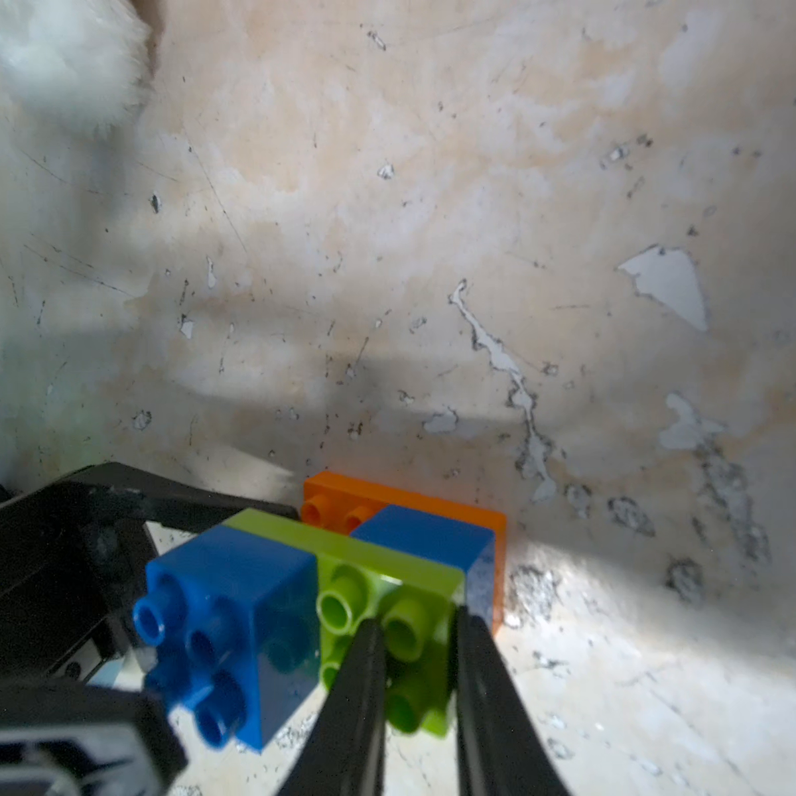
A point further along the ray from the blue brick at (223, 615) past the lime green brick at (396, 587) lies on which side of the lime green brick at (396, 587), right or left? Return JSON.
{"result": "right"}
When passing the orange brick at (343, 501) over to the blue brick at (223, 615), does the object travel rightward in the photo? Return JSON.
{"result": "no"}
